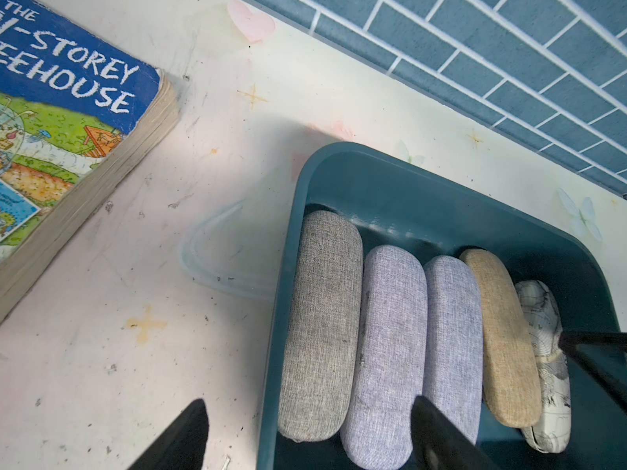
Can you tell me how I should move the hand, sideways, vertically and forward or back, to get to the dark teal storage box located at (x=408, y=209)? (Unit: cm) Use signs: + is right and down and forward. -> [9.4, -0.6, 17.8]
